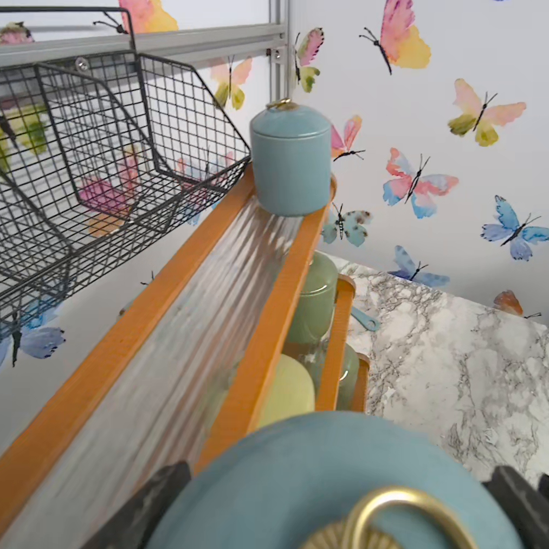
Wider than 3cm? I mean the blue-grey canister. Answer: Yes.
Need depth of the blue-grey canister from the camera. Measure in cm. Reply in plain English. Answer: The blue-grey canister sits about 32.2cm away.
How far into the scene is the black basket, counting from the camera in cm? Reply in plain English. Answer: 42.7cm or so.
